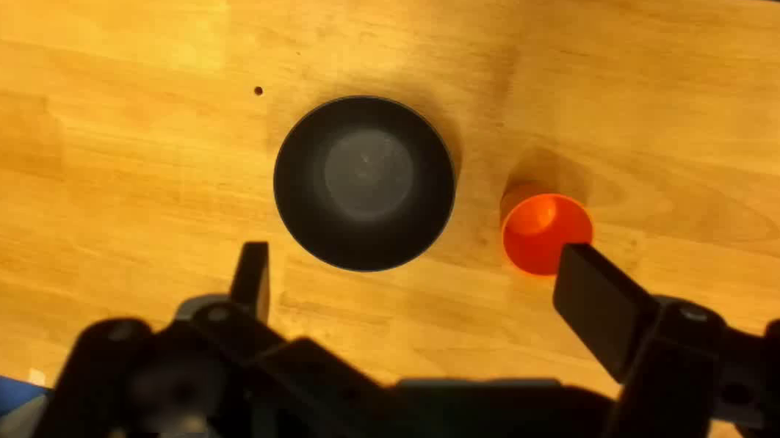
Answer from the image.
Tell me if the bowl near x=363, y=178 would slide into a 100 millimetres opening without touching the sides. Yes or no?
no
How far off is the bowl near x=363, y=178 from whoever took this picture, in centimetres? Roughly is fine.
approximately 57 centimetres
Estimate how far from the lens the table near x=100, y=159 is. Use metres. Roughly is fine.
approximately 0.63 metres
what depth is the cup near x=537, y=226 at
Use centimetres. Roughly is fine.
approximately 55 centimetres
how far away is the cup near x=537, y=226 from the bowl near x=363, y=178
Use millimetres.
approximately 184 millimetres
